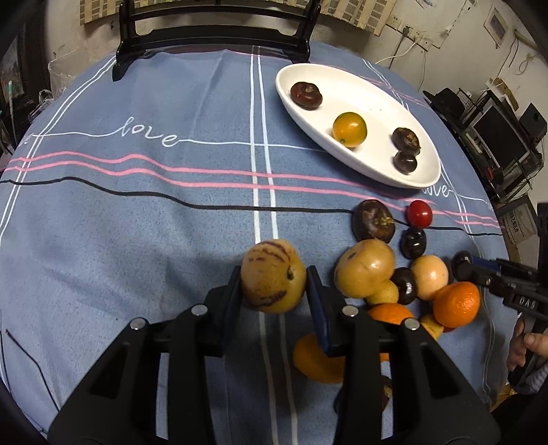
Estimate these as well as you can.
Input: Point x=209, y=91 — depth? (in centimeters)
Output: about 22.0 cm
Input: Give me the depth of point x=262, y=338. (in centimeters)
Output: about 11.9 cm
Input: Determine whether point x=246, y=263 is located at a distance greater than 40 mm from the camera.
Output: yes
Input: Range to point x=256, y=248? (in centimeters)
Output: about 11.0 cm
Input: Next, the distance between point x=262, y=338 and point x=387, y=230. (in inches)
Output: about 5.1 in
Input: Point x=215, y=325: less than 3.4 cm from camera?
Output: no
